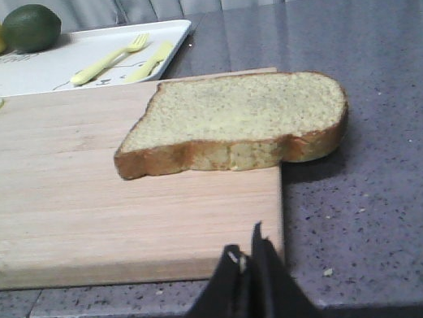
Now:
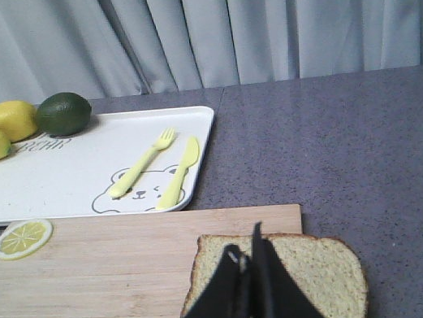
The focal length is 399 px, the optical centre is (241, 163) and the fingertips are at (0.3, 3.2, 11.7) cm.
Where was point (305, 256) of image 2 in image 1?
[277, 85]
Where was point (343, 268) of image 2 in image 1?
[318, 89]
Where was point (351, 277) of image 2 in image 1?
[327, 94]
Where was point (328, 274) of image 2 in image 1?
[301, 94]
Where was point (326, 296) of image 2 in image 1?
[298, 106]
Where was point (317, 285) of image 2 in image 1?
[288, 100]
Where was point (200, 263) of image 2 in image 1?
[158, 99]
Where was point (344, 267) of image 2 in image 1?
[320, 88]
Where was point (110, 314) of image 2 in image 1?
[52, 151]
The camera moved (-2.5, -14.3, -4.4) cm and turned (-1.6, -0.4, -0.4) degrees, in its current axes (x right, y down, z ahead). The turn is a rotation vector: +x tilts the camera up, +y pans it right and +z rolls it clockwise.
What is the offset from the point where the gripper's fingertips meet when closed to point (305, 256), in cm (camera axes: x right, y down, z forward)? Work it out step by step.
In image 1: (277, 85)
Lens distortion: small
With the camera's turn undone = (277, 85) rotated by (1.6, 0.4, 0.4) degrees = (281, 74)
Parallax in y = 74 − 256 = -182 px
Pixels from centre = 74 − 163 = -89 px
Depth = (focal length × move down − pixels from centre × move ahead) ÷ parallax = (399 × (-14.3) − (-89) × (-4.4)) ÷ (-182) = (-5705.7 − 391.6) ÷ (-182) = -6097.3 ÷ (-182) = 33.5 cm
Right of the camera = (x − centre x) × depth ÷ focal length = (305 − 241) × 33.5 ÷ 399 = 5.4 cm
Down from the camera = (y − centre y) × depth ÷ focal length = (256 − 163) × 33.5 ÷ 399 = 7.8 cm
From the fingertips = (right, down, depth) − fingertips = (5.4, 7.8, 33.5) − (0.3, 3.2, 11.7) = (5.1, 4.6, 21.8) cm
Would closing now pinch that exact spot? no
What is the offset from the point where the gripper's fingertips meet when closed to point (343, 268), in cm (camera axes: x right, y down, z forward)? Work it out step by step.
In image 1: (318, 89)
Lens distortion: small
With the camera's turn undone = (318, 89) rotated by (1.6, 0.4, 0.4) degrees = (322, 78)
Parallax in y = 78 − 268 = -190 px
Pixels from centre = 78 − 163 = -85 px
Depth = (focal length × move down − pixels from centre × move ahead) ÷ parallax = (399 × (-14.3) − (-85) × (-4.4)) ÷ (-190) = (-5705.7 − 374) ÷ (-190) = -6079.7 ÷ (-190) = 32.0 cm
Right of the camera = (x − centre x) × depth ÷ focal length = (343 − 241) × 32.0 ÷ 399 = 8.2 cm
Down from the camera = (y − centre y) × depth ÷ focal length = (268 − 163) × 32.0 ÷ 399 = 8.4 cm
From the fingertips = (right, down, depth) − fingertips = (8.2, 8.4, 32.0) − (0.3, 3.2, 11.7) = (7.9, 5.2, 20.3) cm
Would closing now pinch that exact spot? no
